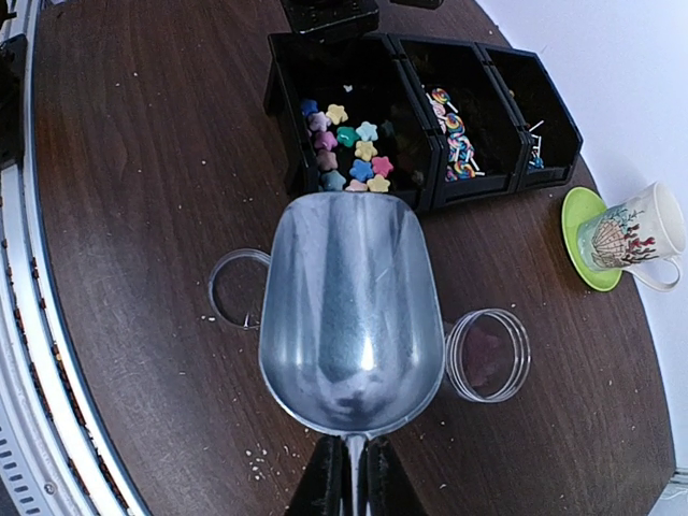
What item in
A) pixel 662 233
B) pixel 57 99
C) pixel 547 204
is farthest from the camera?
pixel 547 204

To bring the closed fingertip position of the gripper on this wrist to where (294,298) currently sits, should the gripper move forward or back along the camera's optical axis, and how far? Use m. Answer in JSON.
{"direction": "forward", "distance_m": 0.034}

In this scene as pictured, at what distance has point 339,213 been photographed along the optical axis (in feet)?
0.488

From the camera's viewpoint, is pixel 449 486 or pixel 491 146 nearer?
pixel 449 486

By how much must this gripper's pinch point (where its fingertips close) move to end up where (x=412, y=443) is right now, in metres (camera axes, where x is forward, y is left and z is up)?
(0.212, -0.056, -0.119)

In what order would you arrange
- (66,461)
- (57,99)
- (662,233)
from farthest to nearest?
(662,233) > (57,99) > (66,461)

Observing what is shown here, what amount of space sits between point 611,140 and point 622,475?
528 mm

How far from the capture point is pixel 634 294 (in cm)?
46.7

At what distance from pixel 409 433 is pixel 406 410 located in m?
0.240

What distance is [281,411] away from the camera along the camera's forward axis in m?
0.279

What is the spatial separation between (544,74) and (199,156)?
0.430 m

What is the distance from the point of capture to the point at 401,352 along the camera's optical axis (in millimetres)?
121

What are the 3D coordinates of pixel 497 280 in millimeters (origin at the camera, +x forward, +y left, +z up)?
(377, -162, -27)

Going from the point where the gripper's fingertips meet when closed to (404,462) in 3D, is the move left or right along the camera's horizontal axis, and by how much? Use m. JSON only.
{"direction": "right", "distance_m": 0.049}

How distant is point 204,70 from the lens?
0.335 m

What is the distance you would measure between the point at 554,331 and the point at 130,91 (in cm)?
54.7

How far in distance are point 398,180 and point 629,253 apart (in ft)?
0.999

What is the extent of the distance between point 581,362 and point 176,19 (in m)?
0.660

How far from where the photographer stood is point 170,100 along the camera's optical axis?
31.5cm

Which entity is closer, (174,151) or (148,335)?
(148,335)

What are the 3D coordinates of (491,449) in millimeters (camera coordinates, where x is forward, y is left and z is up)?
(325, -149, -204)

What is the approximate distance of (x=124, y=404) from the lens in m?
0.240

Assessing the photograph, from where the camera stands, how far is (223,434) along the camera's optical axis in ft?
0.851

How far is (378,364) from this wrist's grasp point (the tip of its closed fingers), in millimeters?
33

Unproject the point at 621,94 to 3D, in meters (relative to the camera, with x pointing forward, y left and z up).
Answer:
(0.411, -0.416, 0.246)

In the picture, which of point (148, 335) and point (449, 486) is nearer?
point (148, 335)

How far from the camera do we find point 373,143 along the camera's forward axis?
35.3 cm
